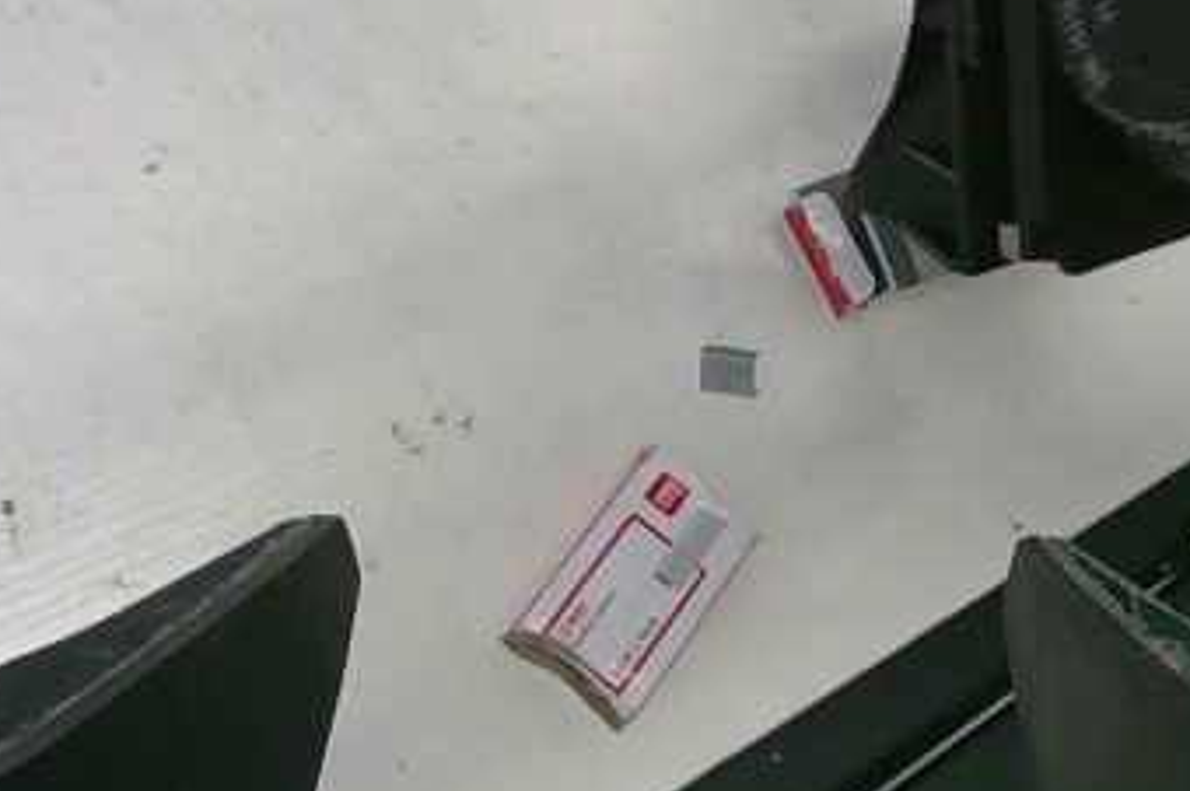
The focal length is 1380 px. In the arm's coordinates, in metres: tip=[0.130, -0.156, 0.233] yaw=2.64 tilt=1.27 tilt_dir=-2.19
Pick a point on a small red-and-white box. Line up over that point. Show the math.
Small red-and-white box: pixel (624, 600)
Where the gripper would land: (380, 758)
Gap right in the image ≈ 0.057 m
Gap up in the image ≈ 0.043 m
Image right, in the arm's axes = (cos(yaw), sin(yaw)) = (cos(2.64), sin(2.64)) = (-0.877, 0.481)
Image up, in the arm's axes = (-sin(yaw), cos(yaw)) = (-0.481, -0.877)
Move = gap right · image right + gap up · image up = 0.057 · (-0.877, 0.481) + 0.043 · (-0.481, -0.877) = (-0.071, -0.010) m
New position = tip + move = (0.130, -0.156) + (-0.071, -0.010) = (0.059, -0.166) m
Distance to move = √((-0.071)² + (-0.010)²) = 0.072 m
Lined up already (within 0.02 m)? 0.072 ≥ 0.02, so no
